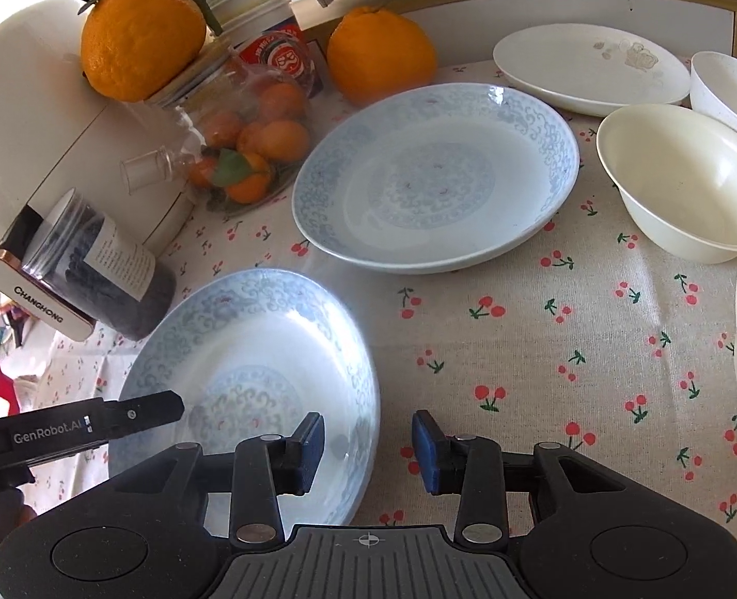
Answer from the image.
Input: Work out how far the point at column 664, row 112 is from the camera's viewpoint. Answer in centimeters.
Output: 15.7 cm
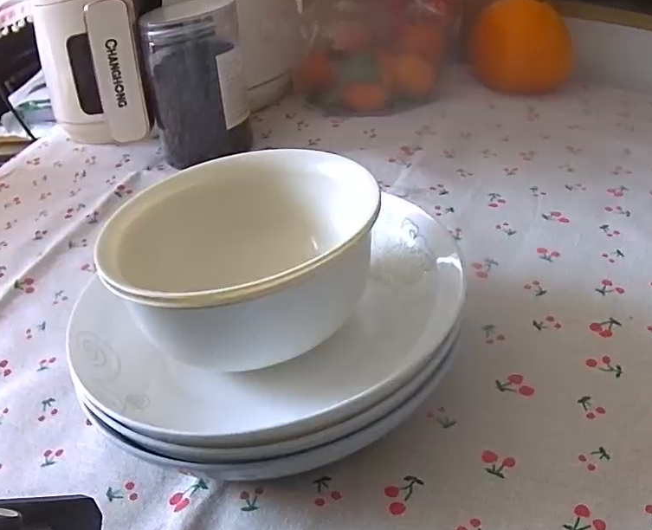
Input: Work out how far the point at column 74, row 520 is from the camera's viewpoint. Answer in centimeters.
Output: 15.8 cm
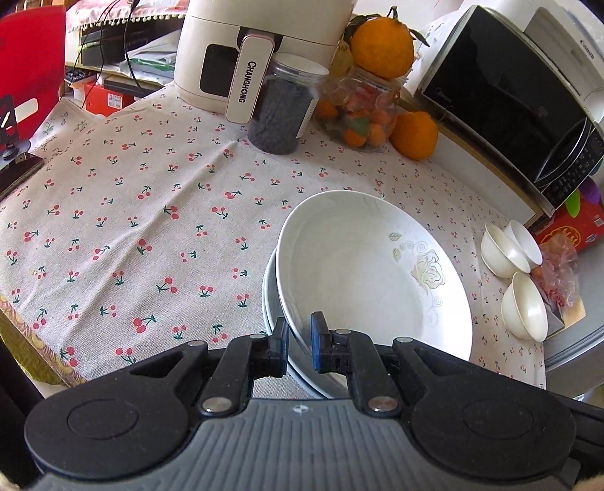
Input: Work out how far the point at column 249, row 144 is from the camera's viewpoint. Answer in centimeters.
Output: 33.4 cm
